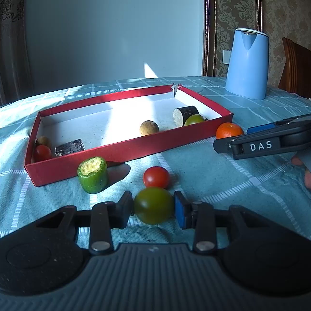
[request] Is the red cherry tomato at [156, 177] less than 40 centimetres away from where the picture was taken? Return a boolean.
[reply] True
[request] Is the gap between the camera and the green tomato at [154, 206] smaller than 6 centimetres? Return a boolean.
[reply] False
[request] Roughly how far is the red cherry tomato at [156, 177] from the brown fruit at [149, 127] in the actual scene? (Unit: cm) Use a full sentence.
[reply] The direct distance between the red cherry tomato at [156, 177] and the brown fruit at [149, 127] works out to 9.9 centimetres.
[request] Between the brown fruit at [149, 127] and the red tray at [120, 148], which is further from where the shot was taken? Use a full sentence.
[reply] Comparing the red tray at [120, 148] with the brown fruit at [149, 127], the object at greater depth is the brown fruit.
